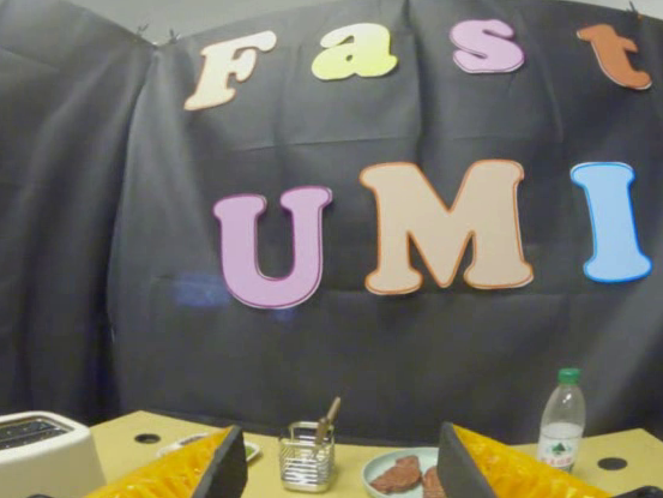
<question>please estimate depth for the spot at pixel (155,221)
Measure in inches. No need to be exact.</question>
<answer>About 41 in.</answer>
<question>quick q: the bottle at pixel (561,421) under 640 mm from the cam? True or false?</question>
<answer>True.</answer>
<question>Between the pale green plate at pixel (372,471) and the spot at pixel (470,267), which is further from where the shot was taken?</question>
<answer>The spot at pixel (470,267).</answer>
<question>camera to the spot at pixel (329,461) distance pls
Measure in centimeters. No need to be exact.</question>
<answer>About 54 cm.</answer>
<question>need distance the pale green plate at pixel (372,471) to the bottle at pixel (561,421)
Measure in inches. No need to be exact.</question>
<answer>About 13 in.</answer>
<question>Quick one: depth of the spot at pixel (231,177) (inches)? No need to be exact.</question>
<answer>About 40 in.</answer>
